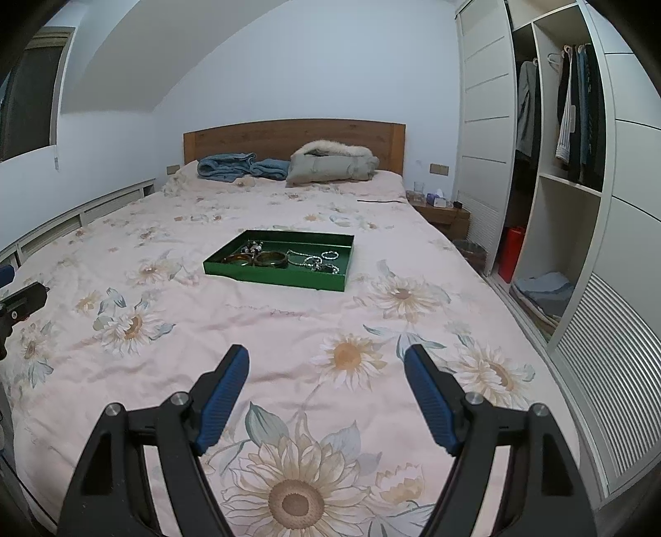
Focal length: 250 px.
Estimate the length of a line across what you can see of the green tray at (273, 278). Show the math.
Actual size ≈ 30.9 cm
Opposite edges: (212, 254), (348, 263)
Size in the image = √((348 − 212)² + (263 − 254)²) = 136 px
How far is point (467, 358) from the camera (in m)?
0.29
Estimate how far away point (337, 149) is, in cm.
144.9
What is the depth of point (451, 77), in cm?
137.8
